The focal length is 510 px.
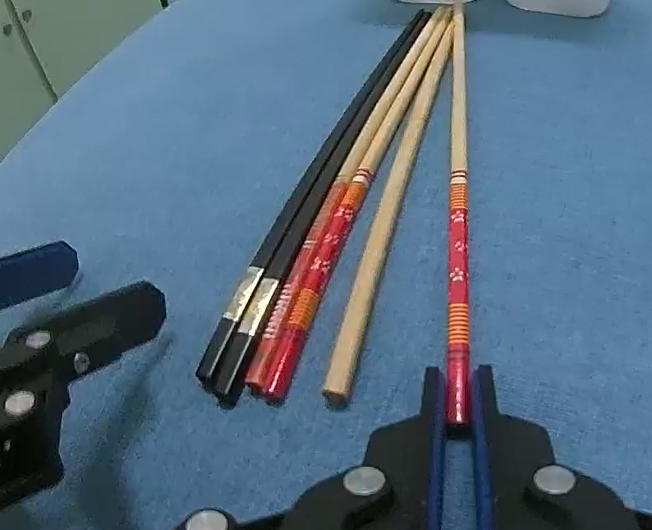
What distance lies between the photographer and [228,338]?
147mm

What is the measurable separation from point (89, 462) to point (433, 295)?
12.1 centimetres

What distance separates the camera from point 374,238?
0.156 m

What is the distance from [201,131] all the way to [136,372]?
12.7cm

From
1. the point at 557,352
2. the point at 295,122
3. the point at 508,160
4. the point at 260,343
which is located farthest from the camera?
the point at 295,122

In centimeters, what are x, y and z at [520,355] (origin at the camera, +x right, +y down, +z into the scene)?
(5.0, 2.4, 12.4)

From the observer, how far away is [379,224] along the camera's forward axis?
15.9 centimetres

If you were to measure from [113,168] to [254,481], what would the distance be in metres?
0.181

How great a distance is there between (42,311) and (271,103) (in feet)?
0.465

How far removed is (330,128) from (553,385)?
0.141 m

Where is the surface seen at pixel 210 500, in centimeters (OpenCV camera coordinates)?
(-3.4, 6.1, 12.2)

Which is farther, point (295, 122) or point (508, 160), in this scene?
point (295, 122)

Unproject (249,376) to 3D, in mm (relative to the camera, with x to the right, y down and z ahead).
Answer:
(-22, 31, 139)

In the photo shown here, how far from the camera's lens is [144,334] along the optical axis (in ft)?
0.468

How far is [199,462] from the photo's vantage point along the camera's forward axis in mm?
130

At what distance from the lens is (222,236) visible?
18.4 centimetres

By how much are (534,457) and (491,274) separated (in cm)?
7.1

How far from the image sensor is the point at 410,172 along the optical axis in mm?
176

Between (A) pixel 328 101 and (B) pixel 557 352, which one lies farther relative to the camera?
(A) pixel 328 101

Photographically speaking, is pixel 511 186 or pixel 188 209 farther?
pixel 188 209

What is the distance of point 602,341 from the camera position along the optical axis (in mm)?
119

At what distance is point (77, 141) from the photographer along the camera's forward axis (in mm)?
277

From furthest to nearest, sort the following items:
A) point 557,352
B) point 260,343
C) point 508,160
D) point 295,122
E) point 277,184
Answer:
point 295,122, point 277,184, point 508,160, point 260,343, point 557,352
